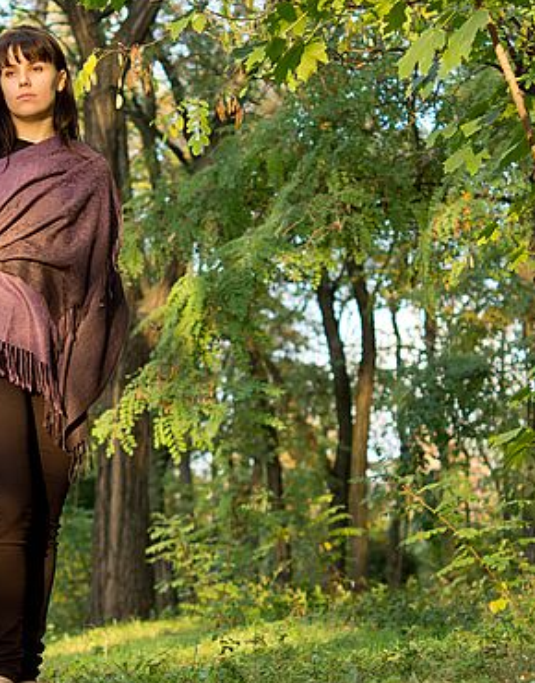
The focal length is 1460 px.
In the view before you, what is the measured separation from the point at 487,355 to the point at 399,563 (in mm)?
3936

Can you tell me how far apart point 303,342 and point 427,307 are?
1050 cm

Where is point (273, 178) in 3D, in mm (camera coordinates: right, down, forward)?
(51, -1295, 11586)

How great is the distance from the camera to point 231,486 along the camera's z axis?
712 inches

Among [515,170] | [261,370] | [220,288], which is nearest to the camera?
[515,170]

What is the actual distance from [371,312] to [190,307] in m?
6.08

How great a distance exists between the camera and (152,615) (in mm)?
14552

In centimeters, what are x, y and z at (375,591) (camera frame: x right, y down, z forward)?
(85, 198, 1151)

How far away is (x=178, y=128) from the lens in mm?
6184

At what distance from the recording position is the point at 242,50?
5627 millimetres

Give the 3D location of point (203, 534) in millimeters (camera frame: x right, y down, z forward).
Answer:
(-622, 1884, 14240)

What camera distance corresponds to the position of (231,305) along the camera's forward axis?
11216 millimetres

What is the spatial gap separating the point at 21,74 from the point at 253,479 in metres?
15.4

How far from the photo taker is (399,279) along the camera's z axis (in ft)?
42.3

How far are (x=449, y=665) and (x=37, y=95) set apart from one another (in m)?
2.57

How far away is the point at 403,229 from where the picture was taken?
11374 mm

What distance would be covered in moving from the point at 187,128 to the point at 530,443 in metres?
2.46

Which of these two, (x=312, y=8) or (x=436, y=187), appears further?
(x=436, y=187)

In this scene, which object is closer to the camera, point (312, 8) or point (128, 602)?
point (312, 8)

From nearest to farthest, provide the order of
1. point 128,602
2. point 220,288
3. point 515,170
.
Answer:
point 515,170, point 220,288, point 128,602

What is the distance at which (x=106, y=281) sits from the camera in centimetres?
517

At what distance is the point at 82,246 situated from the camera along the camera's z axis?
5093 mm

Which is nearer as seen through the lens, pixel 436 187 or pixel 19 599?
pixel 19 599
